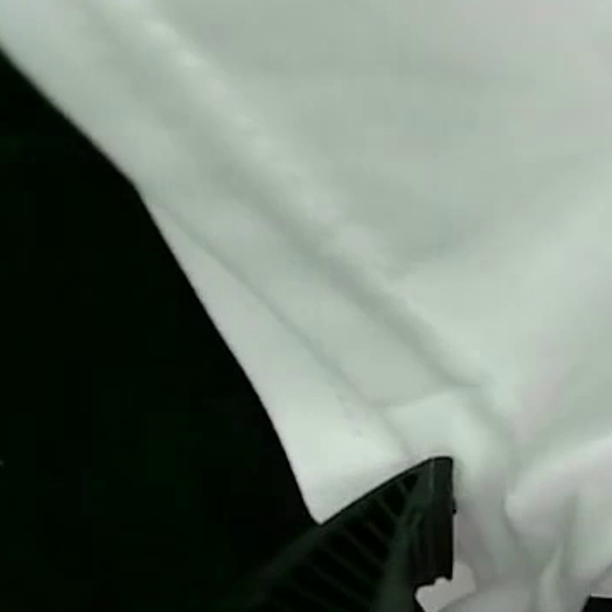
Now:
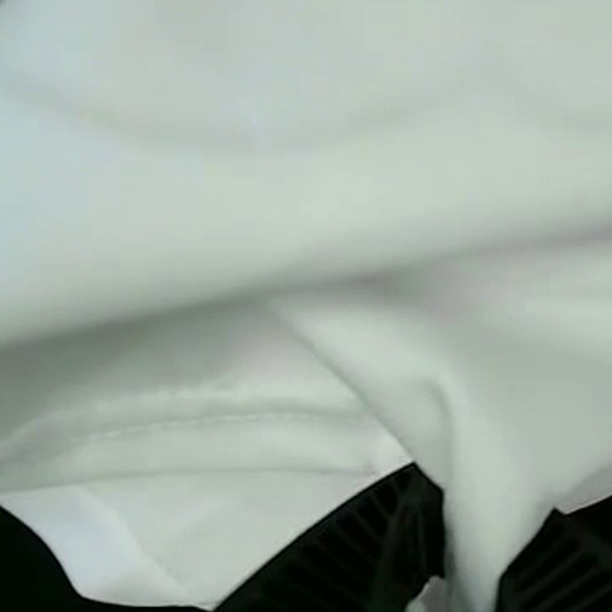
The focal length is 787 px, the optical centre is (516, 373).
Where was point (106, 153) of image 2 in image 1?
out of view
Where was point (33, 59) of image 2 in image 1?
out of view
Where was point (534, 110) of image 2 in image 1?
out of view
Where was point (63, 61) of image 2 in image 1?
out of view
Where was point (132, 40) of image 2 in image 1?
out of view
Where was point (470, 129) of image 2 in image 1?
out of view
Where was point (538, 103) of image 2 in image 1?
out of view
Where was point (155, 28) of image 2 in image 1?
out of view
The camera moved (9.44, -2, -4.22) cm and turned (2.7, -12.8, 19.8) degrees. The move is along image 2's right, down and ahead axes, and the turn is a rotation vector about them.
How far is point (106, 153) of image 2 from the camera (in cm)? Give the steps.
Match in image 1: out of view, so can't triangulate
Depth by eye ≈ 13.3 cm
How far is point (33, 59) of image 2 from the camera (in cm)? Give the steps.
Match in image 1: out of view, so can't triangulate
Depth by eye ≈ 13.0 cm
